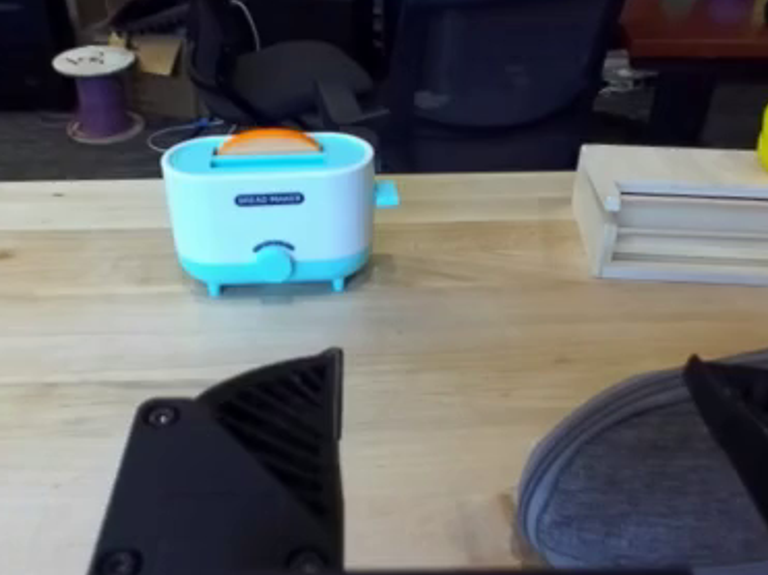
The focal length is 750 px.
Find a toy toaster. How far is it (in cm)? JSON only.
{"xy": [276, 193], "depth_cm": 47.2}
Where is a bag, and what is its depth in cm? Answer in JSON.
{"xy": [634, 501], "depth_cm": 29.3}
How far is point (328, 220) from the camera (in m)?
0.48
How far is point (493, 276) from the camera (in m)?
0.51
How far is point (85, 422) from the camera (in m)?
0.41
